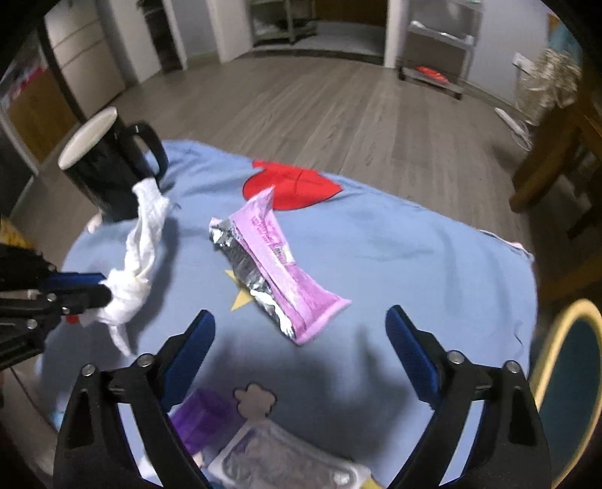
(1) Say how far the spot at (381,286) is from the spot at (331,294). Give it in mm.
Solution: 39 mm
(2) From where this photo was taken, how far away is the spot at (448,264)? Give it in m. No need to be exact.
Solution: 0.16 m
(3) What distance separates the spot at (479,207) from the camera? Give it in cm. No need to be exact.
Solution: 47 cm
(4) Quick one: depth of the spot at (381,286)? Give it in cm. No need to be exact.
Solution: 16 cm
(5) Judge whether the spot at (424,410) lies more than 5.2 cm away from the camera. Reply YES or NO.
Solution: YES
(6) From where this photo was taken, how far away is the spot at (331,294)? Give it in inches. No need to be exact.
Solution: 6 in
